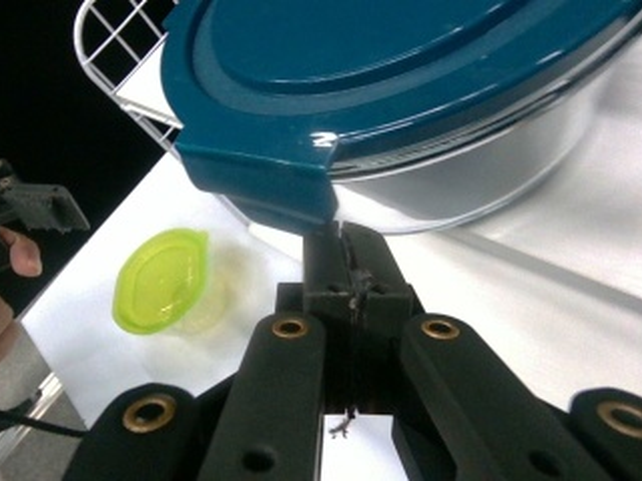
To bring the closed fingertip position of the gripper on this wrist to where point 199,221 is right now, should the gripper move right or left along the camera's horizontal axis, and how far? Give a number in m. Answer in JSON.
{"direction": "left", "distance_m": 0.143}

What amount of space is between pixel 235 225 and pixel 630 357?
35.5 cm

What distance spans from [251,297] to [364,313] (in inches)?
13.66

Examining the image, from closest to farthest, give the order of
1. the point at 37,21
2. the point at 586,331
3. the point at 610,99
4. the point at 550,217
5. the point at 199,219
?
the point at 586,331 < the point at 550,217 < the point at 610,99 < the point at 199,219 < the point at 37,21

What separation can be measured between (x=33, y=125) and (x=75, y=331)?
0.532 meters

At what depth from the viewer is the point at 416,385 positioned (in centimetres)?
6.8

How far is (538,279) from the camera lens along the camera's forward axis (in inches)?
12.28

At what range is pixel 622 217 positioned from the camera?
0.312 metres

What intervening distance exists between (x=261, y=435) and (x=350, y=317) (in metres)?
0.035

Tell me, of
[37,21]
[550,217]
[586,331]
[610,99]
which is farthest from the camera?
[37,21]

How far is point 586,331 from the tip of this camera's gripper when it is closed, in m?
0.245

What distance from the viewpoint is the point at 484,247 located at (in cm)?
33.9

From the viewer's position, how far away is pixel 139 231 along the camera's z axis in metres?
0.531

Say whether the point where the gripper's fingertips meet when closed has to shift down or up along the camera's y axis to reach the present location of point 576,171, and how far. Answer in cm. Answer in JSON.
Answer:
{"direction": "up", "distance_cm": 5.9}

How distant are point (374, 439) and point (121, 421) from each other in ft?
0.973

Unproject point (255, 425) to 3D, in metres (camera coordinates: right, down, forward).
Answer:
(-0.007, 0.021, 0.049)

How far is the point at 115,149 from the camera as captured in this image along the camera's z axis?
94.5 centimetres

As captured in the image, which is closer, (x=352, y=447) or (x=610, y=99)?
(x=352, y=447)

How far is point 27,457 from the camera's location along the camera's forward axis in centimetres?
132.7

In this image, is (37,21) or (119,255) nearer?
(119,255)

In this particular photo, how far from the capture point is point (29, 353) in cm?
145.9

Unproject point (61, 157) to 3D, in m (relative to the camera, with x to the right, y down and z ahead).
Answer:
(-0.534, -0.171, 0.863)

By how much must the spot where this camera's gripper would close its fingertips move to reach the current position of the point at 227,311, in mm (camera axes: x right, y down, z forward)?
(-93, 63, 306)

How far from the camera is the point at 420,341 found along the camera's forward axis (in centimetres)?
7.0

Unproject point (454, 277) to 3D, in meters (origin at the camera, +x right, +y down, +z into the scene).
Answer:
(0.100, 0.028, 0.336)

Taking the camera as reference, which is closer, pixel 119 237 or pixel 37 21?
pixel 119 237

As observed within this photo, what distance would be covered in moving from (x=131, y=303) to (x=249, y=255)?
12.2cm
